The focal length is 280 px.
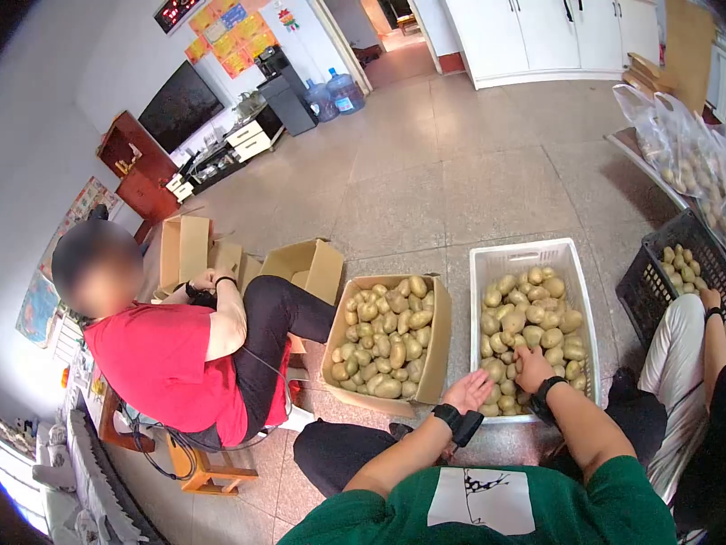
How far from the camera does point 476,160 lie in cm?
142.9

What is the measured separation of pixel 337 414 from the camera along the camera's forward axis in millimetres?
961

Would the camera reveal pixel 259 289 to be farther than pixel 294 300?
No

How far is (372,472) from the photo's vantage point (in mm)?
365

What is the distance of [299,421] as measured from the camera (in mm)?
853

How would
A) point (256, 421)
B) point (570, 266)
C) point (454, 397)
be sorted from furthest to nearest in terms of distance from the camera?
point (256, 421)
point (570, 266)
point (454, 397)

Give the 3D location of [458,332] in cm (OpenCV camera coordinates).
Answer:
(33.0, 21.0, 92.2)

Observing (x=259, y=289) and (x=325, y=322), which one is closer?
(x=259, y=289)

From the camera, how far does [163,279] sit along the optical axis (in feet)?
4.011

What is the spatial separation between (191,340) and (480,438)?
2.748 feet

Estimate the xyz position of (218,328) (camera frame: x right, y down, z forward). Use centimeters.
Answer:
(-34.6, 13.5, 59.6)

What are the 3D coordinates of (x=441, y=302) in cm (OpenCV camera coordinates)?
(23.8, 9.3, 82.7)

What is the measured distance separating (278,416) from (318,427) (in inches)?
14.98

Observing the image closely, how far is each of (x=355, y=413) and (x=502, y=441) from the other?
519mm

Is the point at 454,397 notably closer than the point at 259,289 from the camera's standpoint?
Yes

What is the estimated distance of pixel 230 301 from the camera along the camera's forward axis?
694 millimetres

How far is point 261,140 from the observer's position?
2.788 metres

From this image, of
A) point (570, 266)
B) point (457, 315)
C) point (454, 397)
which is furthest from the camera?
point (457, 315)

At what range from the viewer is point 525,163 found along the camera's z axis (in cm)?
124.3

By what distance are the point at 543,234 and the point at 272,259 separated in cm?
122.1

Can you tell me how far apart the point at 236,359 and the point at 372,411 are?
508 millimetres

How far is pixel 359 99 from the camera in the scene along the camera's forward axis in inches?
101.64

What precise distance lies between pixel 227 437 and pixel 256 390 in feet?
0.574
